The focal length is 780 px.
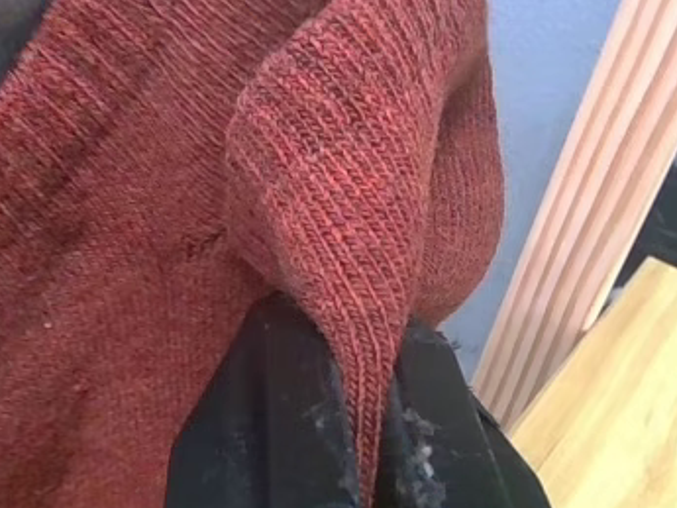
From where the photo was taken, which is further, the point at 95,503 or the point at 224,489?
the point at 95,503

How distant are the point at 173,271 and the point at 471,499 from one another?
0.052 m

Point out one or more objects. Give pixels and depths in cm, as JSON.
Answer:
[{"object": "rust-red sock", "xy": [28, 254], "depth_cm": 9.2}]

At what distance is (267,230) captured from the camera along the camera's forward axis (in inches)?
2.93

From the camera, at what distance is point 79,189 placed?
9.1 cm

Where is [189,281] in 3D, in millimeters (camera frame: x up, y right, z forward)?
(-4, -20, 100)

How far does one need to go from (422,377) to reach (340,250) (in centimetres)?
1.4

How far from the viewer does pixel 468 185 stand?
0.116 meters

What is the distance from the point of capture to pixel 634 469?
333 mm

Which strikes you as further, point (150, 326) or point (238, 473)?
point (150, 326)

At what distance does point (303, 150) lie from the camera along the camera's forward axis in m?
0.072

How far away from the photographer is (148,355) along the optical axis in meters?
0.101

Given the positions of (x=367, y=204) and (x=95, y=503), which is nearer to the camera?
(x=367, y=204)

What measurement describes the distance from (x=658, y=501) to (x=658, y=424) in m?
0.048

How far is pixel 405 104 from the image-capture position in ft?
0.263

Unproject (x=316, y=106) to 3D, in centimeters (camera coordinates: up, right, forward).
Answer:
(1.4, -0.2, 7.3)

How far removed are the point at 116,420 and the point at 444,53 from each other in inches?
2.47

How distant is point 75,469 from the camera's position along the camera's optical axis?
102 mm
